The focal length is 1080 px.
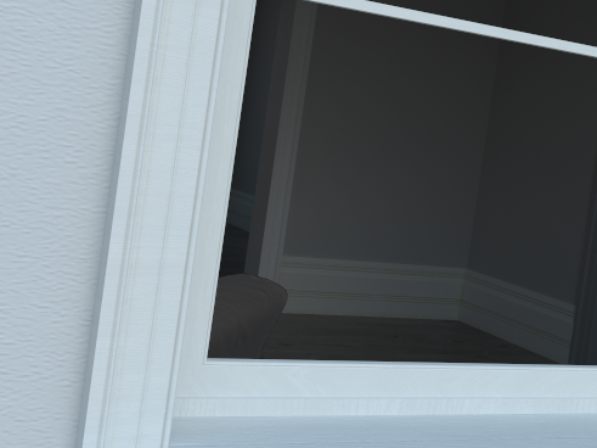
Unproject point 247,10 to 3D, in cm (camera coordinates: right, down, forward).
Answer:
(-8, -33, 166)

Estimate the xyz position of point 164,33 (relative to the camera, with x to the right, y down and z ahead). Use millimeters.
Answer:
(-180, -257, 1453)

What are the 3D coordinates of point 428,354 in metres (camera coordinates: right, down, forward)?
(0.74, 0.74, 6.15)

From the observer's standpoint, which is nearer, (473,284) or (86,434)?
(86,434)

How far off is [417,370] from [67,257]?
0.71 metres

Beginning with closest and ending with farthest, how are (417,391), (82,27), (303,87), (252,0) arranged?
(82,27) → (252,0) → (417,391) → (303,87)

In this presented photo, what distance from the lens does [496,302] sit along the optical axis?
6997 mm

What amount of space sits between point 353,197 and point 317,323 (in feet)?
2.83

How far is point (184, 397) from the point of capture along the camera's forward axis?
1.72 metres

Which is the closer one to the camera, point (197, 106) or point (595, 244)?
point (197, 106)

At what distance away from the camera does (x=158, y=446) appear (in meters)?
1.55

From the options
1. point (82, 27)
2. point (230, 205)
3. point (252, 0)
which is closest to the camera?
point (82, 27)

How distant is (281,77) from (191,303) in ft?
16.6

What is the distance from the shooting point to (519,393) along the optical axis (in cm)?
200

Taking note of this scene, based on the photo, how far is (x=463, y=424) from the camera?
1.88 meters

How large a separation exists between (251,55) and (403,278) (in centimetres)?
473

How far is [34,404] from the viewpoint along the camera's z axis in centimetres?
148

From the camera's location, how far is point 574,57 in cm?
652

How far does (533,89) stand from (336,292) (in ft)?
6.00

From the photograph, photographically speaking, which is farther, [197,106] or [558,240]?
[558,240]

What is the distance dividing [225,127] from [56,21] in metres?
0.35

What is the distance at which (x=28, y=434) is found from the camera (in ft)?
4.86

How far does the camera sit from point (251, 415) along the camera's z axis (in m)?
1.76
